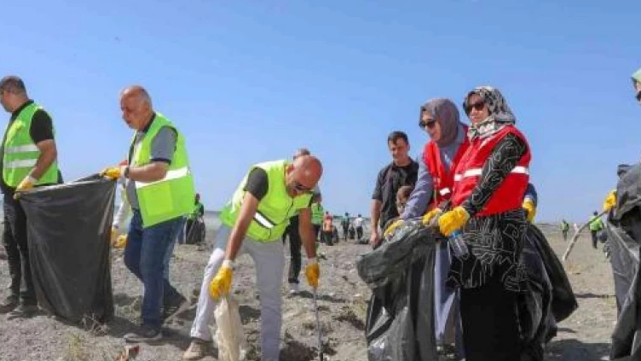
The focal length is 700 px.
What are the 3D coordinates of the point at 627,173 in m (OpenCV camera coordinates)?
(1.32, -0.03, 3.08)

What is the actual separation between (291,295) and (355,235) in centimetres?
2576

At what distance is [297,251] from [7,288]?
120 inches

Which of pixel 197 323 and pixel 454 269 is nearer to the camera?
pixel 454 269

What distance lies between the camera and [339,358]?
187 inches

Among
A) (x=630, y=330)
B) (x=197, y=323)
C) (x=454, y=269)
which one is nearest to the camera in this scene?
(x=630, y=330)

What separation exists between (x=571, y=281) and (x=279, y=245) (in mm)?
8146

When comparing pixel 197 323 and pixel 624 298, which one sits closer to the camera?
pixel 624 298

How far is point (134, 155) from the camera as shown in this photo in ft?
16.7

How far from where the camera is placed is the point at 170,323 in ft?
17.9

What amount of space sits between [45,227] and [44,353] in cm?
115

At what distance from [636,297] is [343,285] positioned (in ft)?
19.7

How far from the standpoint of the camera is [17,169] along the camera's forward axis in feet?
17.8

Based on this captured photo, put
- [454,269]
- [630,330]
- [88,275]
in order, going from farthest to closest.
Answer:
[88,275], [454,269], [630,330]

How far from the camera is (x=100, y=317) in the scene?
17.3 ft

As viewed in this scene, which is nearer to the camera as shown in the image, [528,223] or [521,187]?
[521,187]

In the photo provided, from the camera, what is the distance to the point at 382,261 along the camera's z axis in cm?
385

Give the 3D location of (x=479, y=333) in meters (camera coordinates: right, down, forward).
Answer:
(0.83, 0.80, 3.70)

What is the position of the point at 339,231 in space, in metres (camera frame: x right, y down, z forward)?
(1.13, 3.07, 41.90)

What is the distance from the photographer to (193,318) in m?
5.71

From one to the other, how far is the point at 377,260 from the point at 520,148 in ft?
3.15

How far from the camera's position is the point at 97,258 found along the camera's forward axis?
5.27 metres

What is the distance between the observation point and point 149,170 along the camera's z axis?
477 cm
